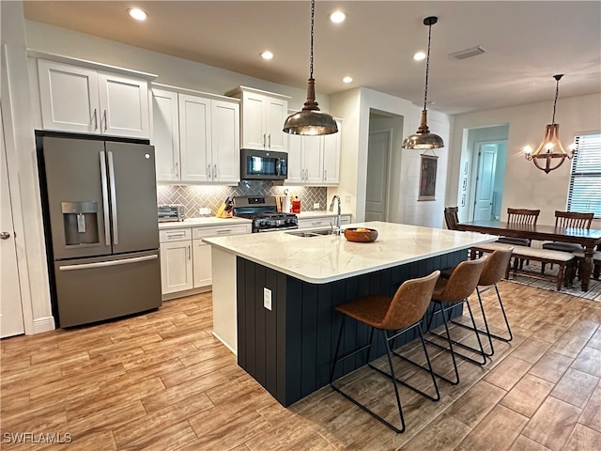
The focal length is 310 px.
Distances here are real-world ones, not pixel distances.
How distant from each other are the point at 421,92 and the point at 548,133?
1.97 m

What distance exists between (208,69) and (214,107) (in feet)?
2.01

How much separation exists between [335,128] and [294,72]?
2.66 metres

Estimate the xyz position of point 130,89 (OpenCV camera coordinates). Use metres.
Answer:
(-1.73, -1.39, 3.21)

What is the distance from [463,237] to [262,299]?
201 cm

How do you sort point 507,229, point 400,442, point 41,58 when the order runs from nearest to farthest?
point 400,442 → point 41,58 → point 507,229

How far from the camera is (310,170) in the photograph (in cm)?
515

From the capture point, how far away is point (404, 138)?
5.82 m

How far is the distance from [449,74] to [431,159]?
2479 mm

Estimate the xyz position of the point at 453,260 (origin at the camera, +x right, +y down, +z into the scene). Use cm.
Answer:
(160, 37, 329)

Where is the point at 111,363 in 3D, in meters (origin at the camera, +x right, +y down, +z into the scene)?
(-1.48, 1.07, 2.45)

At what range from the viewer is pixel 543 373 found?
2.39 meters

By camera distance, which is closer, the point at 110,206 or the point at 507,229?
the point at 110,206

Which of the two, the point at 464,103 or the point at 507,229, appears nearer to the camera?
the point at 507,229

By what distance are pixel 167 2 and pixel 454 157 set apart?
6.53m

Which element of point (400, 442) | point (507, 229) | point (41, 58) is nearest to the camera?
point (400, 442)

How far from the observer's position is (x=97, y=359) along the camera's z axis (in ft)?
8.20

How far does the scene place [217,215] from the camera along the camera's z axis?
14.5 feet

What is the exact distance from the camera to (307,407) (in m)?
2.00

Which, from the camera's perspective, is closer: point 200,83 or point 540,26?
point 540,26

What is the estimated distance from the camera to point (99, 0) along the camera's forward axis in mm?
2693

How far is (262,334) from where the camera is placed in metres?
2.14

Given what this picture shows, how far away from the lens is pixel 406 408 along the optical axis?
199cm
